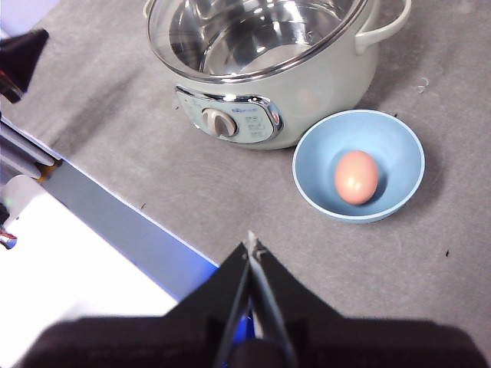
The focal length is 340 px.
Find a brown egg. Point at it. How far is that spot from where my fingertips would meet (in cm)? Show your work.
Where the fingertips would meet: pixel (251, 249), depth ~ 13.4 cm
Brown egg: pixel (357, 177), depth ~ 34.0 cm
Ahead = object depth - fingertip depth = 34.0 - 13.4 = 20.6 cm
Right of the fingertips ~ 10.4 cm
Down from the fingertips ~ -3.1 cm
Distance = sqrt(ahead**2 + right**2 + down**2) = sqrt(20.6**2 + 10.4**2 + (-3.1)**2) = 23.3 cm
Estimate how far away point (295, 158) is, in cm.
34.8
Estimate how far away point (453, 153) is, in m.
0.363
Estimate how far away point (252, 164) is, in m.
0.428
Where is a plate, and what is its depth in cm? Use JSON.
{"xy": [314, 165], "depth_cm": 37.0}
